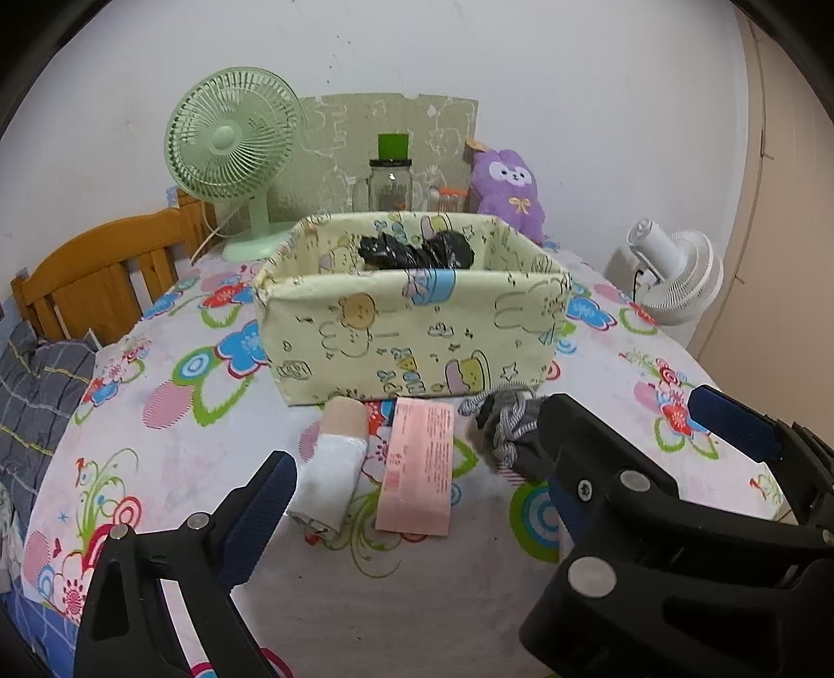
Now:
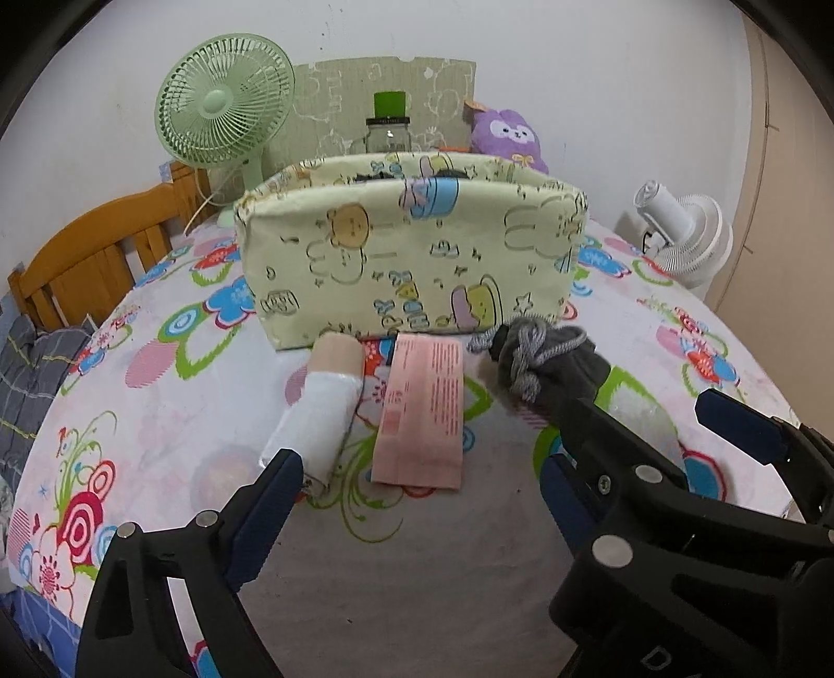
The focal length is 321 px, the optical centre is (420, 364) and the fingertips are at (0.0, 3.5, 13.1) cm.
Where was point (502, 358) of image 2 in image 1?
[486, 428]
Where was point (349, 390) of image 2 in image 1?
[356, 452]
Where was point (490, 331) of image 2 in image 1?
[478, 397]
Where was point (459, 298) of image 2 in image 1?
[452, 369]
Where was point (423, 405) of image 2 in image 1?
[419, 466]
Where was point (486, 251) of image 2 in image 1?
[477, 330]
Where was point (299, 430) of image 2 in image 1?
[314, 485]
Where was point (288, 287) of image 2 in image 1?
[302, 358]
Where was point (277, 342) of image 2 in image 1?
[289, 399]
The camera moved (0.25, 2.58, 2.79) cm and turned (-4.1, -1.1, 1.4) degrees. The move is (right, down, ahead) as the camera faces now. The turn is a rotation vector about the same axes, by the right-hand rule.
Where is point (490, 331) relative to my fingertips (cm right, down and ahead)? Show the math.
Match in image 1: (478, 397)
Lens distortion: small
Without the rotation = (478, 397) rotated by (4.1, 1.1, -1.4) degrees = (485, 372)
Shift in y = 372 − 331 = 41 px
Pixels from centre = 372 − 364 = 8 px
Depth = (focal length × move down − pixels from centre × move ahead) ÷ shift = (321 × 2.58 − 8 × 2.79) ÷ 41 = (828.18 − 22.32) ÷ 41 = 805.86 ÷ 41 = 19.7 cm
Right of the camera = (x − centre x) × depth ÷ focal length = (490 − 420) × 19.7 ÷ 321 = 4.3 cm
Down from the camera = (y − centre y) × depth ÷ focal length = (331 − 364) × 19.7 ÷ 321 = -2.0 cm
From the fingertips = (right, down, depth) − fingertips = (4.3, -2.0, 19.7) − (0.0, 3.5, 13.1) = (4.3, -5.5, 6.6) cm
If I closed now, would that point be between the fingertips? no
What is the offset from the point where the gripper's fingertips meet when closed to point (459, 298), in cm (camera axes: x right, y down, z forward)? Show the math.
Match in image 1: (452, 369)
Lens distortion: small
Without the rotation = (452, 369) rotated by (4.1, 1.1, -1.4) degrees = (458, 345)
Shift in y = 345 − 298 = 47 px
Pixels from centre = 345 − 364 = -19 px
Depth = (focal length × move down − pixels from centre × move ahead) ÷ shift = (321 × 2.58 − (-19) × 2.79) ÷ 47 = (828.18 − (-53.01)) ÷ 47 = 881.19 ÷ 47 = 18.7 cm
Right of the camera = (x − centre x) × depth ÷ focal length = (459 − 420) × 18.7 ÷ 321 = 2.3 cm
Down from the camera = (y − centre y) × depth ÷ focal length = (298 − 364) × 18.7 ÷ 321 = -3.8 cm
From the fingertips = (right, down, depth) − fingertips = (2.3, -3.8, 18.7) − (0.0, 3.5, 13.1) = (2.3, -7.3, 5.6) cm
If I closed now, would that point be between the fingertips? no
